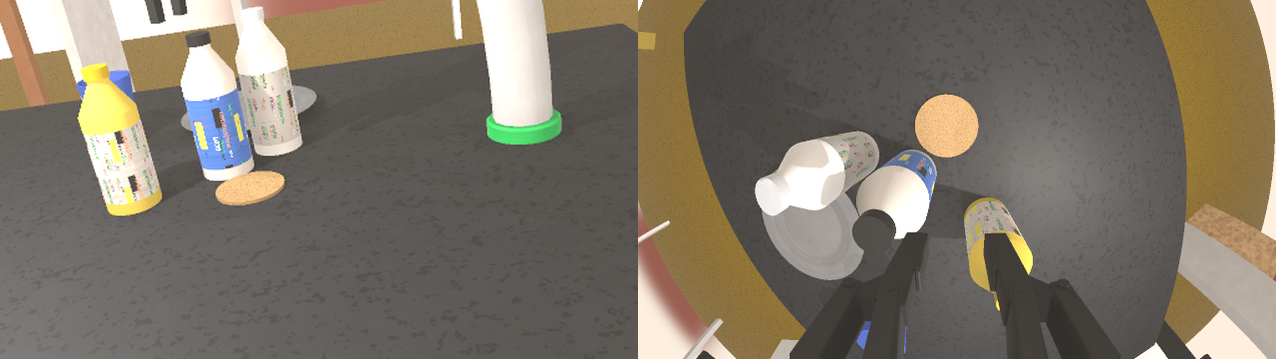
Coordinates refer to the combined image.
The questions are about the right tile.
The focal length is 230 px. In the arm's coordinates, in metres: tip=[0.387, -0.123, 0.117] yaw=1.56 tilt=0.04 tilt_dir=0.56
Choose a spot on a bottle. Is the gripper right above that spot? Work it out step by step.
Bottle: at (893, 200)
Where the gripper would land: (953, 163)
Gap right in the image ≈ -0.047 m
Gap up in the image ≈ 0.000 m
Image right, in the arm's axes = (cos(yaw), sin(yaw)) = (cos(1.56), sin(1.56)) = (0.011, 1.000)
Image up, in the arm's axes = (-sin(yaw), cos(yaw)) = (-1.000, 0.011)
Move = gap right × image right + gap up × image up = -0.047 × (0.011, 1.000) + 0.000 × (-1.000, 0.011) = (-0.001, -0.047) m
Target = tip + move = (0.387, -0.123) + (-0.001, -0.047) = (0.386, -0.170) m
Length of the move = √((-0.001)² + (-0.047)²) = 0.047 m
Lined up (within 0.02 m)? 0.047 ≥ 0.02, so no
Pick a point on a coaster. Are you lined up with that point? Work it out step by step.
Coaster: at (946, 125)
Where the gripper would land: (953, 163)
Gap right in the image ≈ -0.010 m
Gap up in the image ≈ 0.052 m
Image right, in the arm's axes = (cos(yaw), sin(yaw)) = (cos(1.56), sin(1.56)) = (0.011, 1.000)
Image up, in the arm's axes = (-sin(yaw), cos(yaw)) = (-1.000, 0.011)
Move = gap right × image right + gap up × image up = -0.010 × (0.011, 1.000) + 0.052 × (-1.000, 0.011) = (-0.052, -0.009) m
Target = tip + move = (0.387, -0.123) + (-0.052, -0.009) = (0.335, -0.132) m
Length of the move = √((-0.052)² + (-0.009)²) = 0.053 m
Lined up (within 0.02 m)? 0.053 ≥ 0.02, so no
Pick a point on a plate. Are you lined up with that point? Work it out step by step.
Plate: at (818, 238)
Where the gripper would land: (953, 163)
Gap right in the image ≈ -0.240 m
Gap up in the image ≈ -0.131 m
Image right, in the arm's axes = (cos(yaw), sin(yaw)) = (cos(1.56), sin(1.56)) = (0.011, 1.000)
Image up, in the arm's axes = (-sin(yaw), cos(yaw)) = (-1.000, 0.011)
Move = gap right × image right + gap up × image up = -0.240 × (0.011, 1.000) + (-0.131) × (-1.000, 0.011) = (0.128, -0.241) m
Target = tip + move = (0.387, -0.123) + (0.128, -0.241) = (0.515, -0.364) m
Length of the move = √(0.128² + (-0.241)²) = 0.273 m
Lined up (within 0.02 m)? 0.273 ≥ 0.02, so no
